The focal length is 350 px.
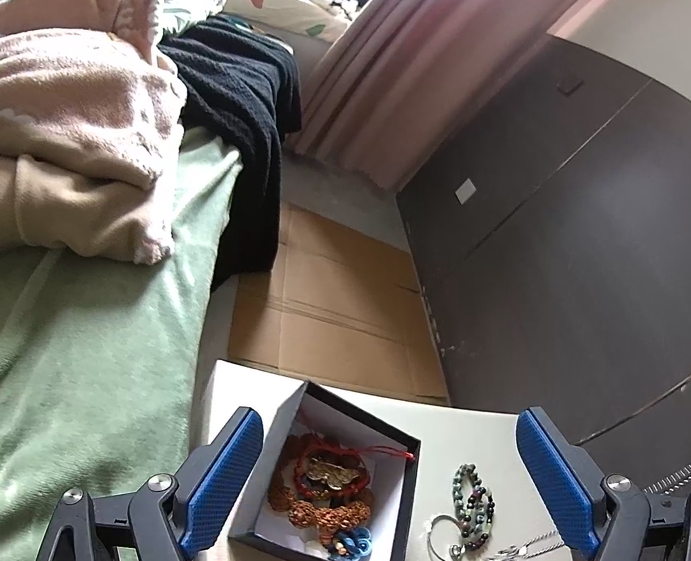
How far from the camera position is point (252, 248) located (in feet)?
2.766

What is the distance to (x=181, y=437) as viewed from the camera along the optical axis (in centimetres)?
21.6

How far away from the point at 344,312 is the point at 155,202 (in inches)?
31.44

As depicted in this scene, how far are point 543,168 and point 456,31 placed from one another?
2.239 feet

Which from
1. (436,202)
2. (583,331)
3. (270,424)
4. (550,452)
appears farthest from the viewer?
(436,202)

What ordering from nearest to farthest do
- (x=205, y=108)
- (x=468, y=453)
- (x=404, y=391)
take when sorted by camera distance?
(x=468, y=453), (x=205, y=108), (x=404, y=391)

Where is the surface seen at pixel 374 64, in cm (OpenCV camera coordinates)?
(8.7, -86.8, 119.6)

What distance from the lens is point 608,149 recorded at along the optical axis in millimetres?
758

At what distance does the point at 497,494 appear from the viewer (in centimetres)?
31.2

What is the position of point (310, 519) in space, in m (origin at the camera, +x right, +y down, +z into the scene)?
(-0.026, 0.150, 0.182)

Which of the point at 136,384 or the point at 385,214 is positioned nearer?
the point at 136,384

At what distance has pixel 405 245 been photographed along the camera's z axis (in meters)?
1.514

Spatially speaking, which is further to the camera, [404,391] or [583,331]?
[404,391]

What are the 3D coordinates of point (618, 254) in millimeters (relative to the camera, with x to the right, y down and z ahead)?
(672, -83, 672)

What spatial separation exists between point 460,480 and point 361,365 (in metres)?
0.653

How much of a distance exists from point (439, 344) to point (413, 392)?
252 mm

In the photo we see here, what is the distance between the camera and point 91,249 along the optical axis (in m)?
0.233

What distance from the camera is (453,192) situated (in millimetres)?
1360

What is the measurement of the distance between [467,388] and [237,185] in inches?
33.72

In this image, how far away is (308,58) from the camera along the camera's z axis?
121.5cm

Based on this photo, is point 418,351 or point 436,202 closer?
point 418,351

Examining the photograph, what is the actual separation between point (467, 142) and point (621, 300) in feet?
3.258

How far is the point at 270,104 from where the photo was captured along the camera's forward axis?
2.102 feet
